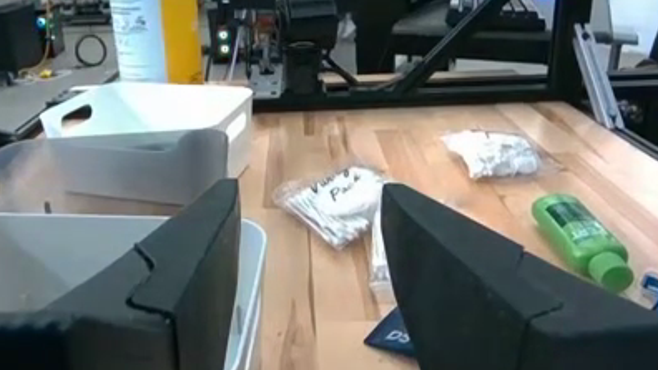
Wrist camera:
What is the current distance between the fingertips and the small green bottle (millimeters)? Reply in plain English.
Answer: The gap between the jaw tips and the small green bottle is about 313 mm.
